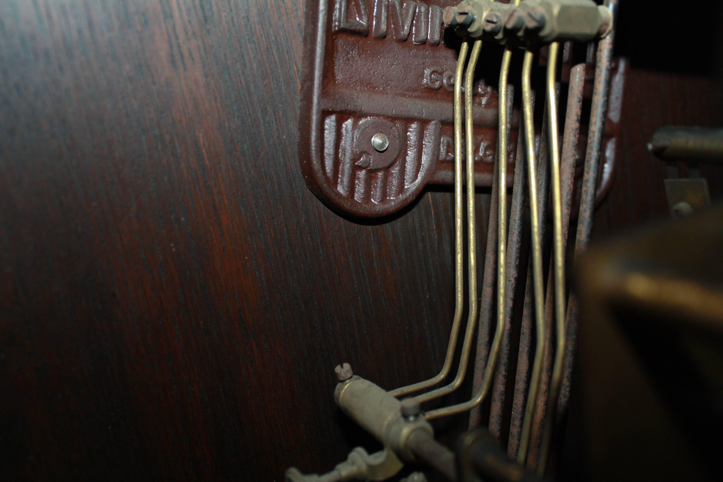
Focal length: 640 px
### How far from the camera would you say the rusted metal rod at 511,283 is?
7.0 inches

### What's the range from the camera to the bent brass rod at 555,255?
6.2 inches

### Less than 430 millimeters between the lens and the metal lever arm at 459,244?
yes

